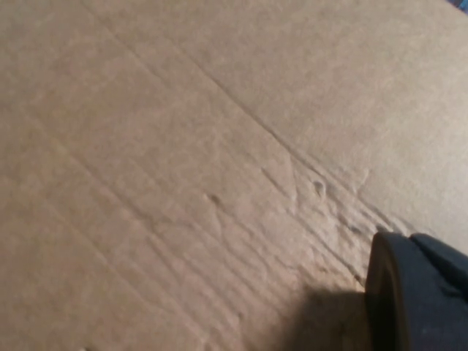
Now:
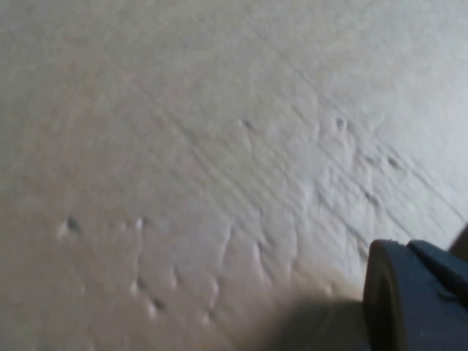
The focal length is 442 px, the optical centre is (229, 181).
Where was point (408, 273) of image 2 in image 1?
on the gripper
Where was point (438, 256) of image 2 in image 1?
on the gripper
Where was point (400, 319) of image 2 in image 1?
on the gripper
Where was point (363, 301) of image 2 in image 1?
on the gripper
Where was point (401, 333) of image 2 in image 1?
on the gripper
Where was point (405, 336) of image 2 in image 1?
on the gripper
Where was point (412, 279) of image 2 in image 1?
on the gripper
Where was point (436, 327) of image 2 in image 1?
on the gripper
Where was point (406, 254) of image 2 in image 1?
on the gripper
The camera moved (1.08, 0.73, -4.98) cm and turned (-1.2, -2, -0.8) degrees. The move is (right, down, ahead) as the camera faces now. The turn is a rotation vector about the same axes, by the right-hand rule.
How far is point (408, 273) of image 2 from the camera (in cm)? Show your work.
In image 1: it moves with the camera, so can't triangulate
Depth ≈ 9.5 cm
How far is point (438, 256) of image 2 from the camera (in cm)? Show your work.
In image 1: it moves with the camera, so can't triangulate
Depth ≈ 10.2 cm
